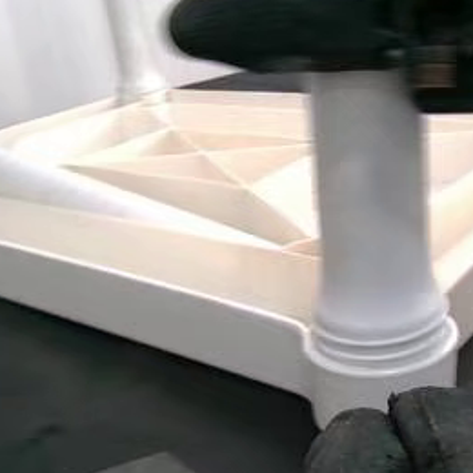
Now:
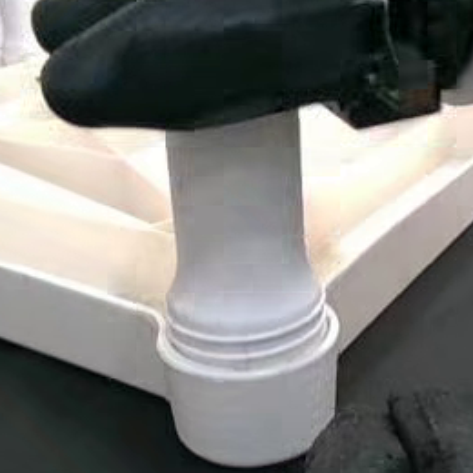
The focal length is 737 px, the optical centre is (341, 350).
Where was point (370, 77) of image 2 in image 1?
moved
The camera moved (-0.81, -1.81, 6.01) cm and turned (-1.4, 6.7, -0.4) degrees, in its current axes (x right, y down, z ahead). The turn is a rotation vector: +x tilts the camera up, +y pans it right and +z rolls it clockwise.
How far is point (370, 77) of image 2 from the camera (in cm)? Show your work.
Match in image 1: it moved, so can't triangulate
Depth ≈ 17.0 cm
